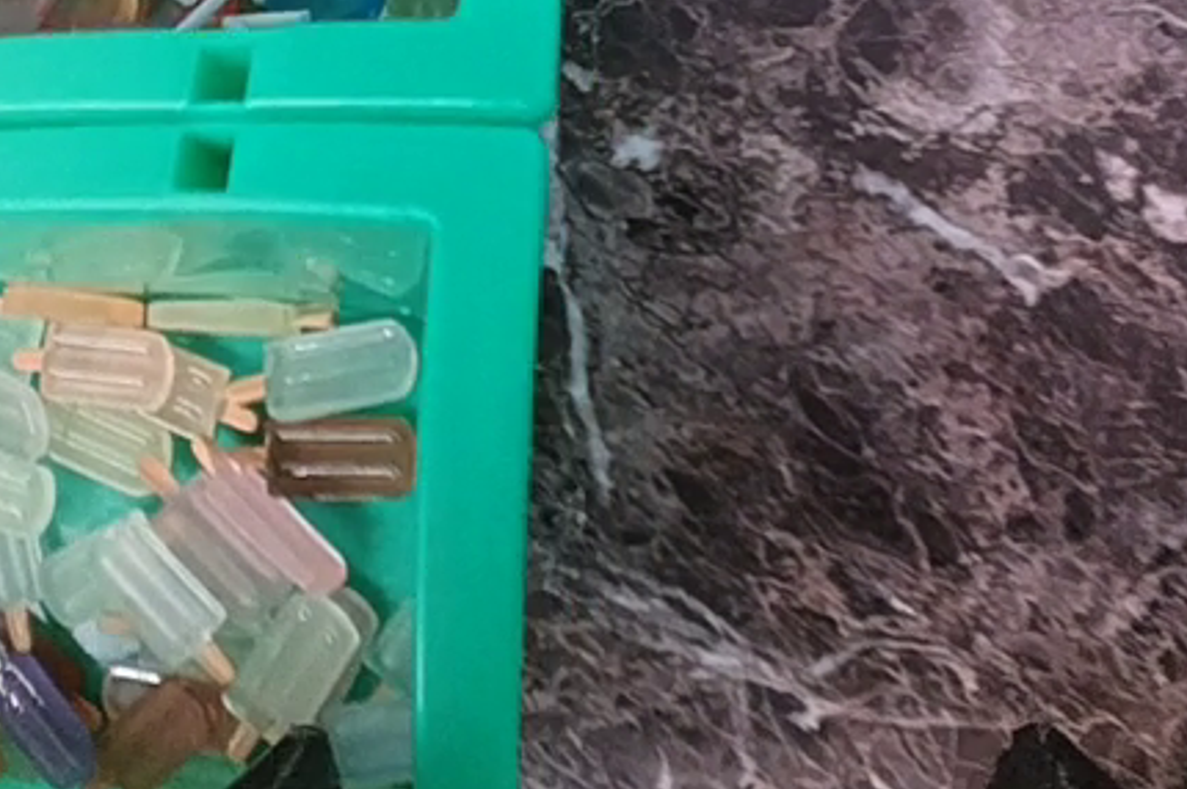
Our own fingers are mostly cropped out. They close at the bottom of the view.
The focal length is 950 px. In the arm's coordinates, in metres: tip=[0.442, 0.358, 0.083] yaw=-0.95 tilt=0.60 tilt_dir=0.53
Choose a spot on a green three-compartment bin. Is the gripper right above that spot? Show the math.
Green three-compartment bin: pixel (371, 150)
Where the gripper would land: (647, 657)
Offset right in the image ≈ -0.029 m
Offset up in the image ≈ 0.065 m
Image right, in the arm's axes = (cos(yaw), sin(yaw)) = (cos(-0.95), sin(-0.95)) = (0.582, -0.813)
Image up, in the arm's axes = (-sin(yaw), cos(yaw)) = (0.813, 0.582)
Move = offset right × image right + offset up × image up = -0.029 × (0.582, -0.813) + 0.065 × (0.813, 0.582) = (0.036, 0.061) m
New position = tip + move = (0.442, 0.358) + (0.036, 0.061) = (0.478, 0.419) m
Distance to move = √(0.036² + 0.061²) = 0.071 m
Lined up (within 0.02 m)? 0.071 ≥ 0.02, so no
